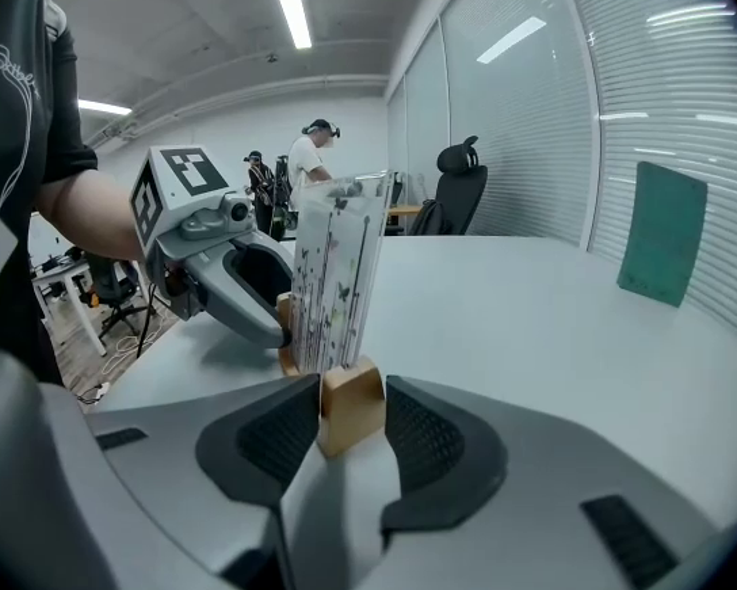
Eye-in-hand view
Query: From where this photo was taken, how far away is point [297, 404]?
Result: Approx. 9.0 centimetres.
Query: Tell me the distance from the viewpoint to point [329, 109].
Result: Approx. 273.1 centimetres.
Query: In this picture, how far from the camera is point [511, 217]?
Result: Approx. 88.3 centimetres.
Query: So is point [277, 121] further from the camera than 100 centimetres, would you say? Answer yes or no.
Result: Yes.
